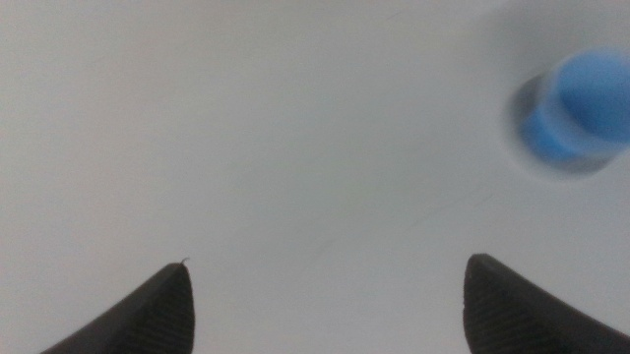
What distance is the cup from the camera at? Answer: approx. 0.337 meters
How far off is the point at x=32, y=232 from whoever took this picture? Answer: approx. 0.392 meters
